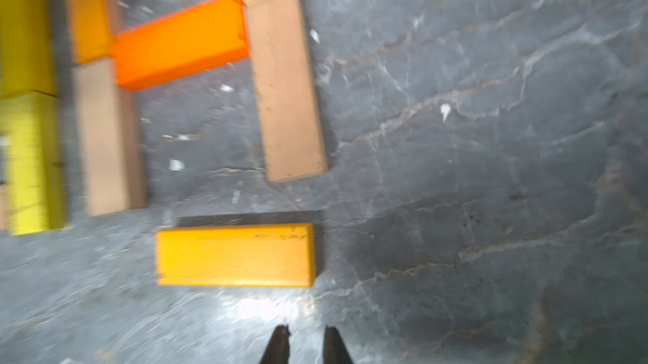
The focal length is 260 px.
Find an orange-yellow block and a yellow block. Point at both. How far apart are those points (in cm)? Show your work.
Orange-yellow block: at (239, 255), depth ≈ 13.8 cm
Yellow block: at (34, 152), depth ≈ 17.5 cm
Offset across the image ≈ 15.9 cm
Depth offset = 17.5 − 13.8 = 3.7 cm
Distance = √(offset across the image² + depth offset²) = √(15.9² + 3.7²) = 16.3 cm
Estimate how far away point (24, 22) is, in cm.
17.7
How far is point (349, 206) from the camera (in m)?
0.140
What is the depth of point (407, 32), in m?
0.134
